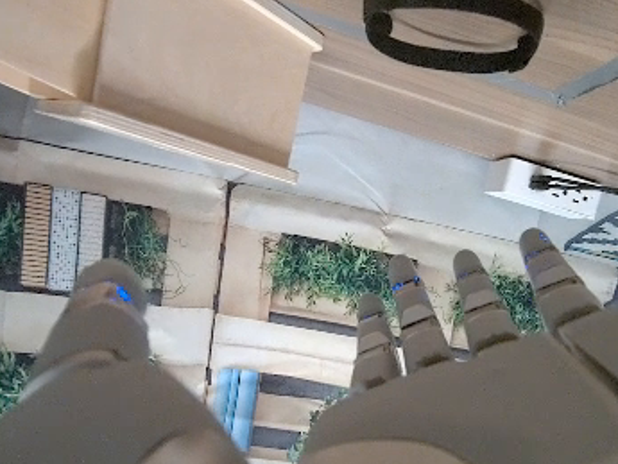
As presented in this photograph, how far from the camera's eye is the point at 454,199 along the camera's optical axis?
59.0cm

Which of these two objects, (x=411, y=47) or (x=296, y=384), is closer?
(x=411, y=47)

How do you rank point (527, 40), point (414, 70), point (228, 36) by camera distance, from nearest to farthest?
1. point (527, 40)
2. point (228, 36)
3. point (414, 70)

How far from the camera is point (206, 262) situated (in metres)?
0.622

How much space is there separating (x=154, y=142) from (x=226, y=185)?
35.4 centimetres

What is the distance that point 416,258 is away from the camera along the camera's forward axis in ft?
1.949

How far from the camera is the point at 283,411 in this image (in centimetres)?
64.4

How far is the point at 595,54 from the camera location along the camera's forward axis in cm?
22.6

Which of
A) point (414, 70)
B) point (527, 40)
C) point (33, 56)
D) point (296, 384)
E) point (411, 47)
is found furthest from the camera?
point (296, 384)

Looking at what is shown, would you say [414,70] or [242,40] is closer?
[242,40]

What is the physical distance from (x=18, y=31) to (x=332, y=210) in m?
0.409

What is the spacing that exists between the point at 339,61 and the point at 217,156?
0.161m

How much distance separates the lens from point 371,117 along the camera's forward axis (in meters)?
0.543

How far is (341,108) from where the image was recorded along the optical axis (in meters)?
0.546

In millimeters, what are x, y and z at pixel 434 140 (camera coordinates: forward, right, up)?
(551, 180, 119)

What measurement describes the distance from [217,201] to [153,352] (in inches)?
8.92

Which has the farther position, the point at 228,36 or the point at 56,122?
the point at 56,122

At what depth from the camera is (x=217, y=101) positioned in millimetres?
302

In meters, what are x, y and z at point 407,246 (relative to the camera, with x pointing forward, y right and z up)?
(0.593, 0.154, -0.020)

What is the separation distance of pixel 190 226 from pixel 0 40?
0.385m

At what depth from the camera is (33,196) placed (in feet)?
1.918

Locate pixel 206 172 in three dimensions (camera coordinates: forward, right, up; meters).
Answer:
(0.609, -0.139, 0.076)

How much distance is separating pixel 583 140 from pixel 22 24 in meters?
0.439
